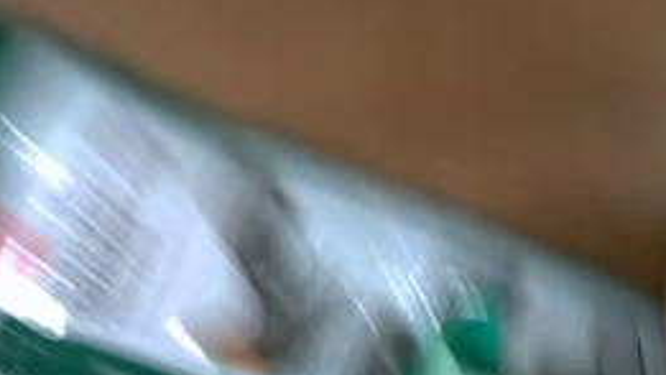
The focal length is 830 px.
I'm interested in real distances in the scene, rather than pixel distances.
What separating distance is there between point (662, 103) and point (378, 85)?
85 millimetres

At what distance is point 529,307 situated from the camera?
0.729 feet

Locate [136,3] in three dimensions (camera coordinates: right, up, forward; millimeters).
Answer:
(-50, 47, 232)

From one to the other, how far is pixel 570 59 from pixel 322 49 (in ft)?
0.234

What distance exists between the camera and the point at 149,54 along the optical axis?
0.756 feet

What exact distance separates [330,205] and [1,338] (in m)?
0.085

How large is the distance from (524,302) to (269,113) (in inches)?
3.39

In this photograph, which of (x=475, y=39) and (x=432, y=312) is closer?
(x=432, y=312)

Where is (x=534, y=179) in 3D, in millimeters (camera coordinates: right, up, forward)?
(58, 2, 235)

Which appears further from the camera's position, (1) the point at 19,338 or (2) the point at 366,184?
(2) the point at 366,184

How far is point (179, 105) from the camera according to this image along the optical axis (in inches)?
8.91

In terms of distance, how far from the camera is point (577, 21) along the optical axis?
0.241 m

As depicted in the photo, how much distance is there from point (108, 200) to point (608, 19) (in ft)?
0.486

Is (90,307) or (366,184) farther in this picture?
(366,184)

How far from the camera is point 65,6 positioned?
230 mm

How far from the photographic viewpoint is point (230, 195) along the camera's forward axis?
0.214 m

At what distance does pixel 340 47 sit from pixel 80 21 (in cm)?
6.7

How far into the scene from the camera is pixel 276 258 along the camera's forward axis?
0.697 ft

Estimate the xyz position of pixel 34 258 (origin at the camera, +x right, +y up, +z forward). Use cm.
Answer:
(-7.0, -1.8, 20.7)

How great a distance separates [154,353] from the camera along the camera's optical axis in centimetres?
20.6

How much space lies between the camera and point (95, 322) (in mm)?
206
